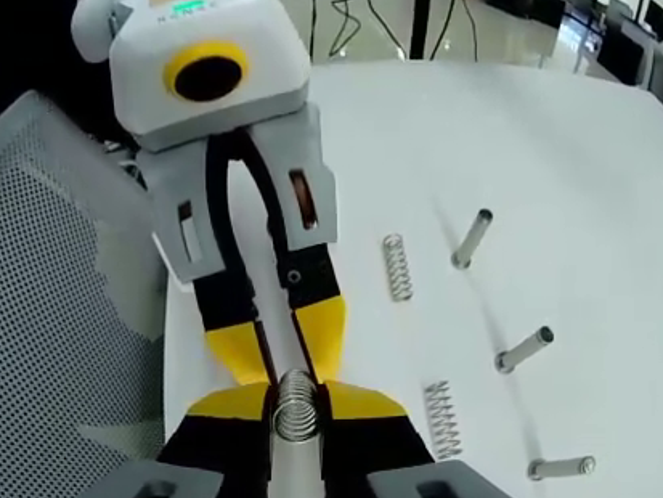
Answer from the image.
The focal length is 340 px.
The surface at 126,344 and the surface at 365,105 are 36.5 cm apart.
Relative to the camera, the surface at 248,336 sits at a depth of 13.0 cm.
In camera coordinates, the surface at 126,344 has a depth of 21.4 cm.
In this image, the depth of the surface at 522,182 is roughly 32.3 cm.
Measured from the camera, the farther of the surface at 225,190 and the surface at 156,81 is the surface at 225,190.
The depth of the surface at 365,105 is 39.3 cm.
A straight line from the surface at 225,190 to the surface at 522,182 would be 31.2 cm long.
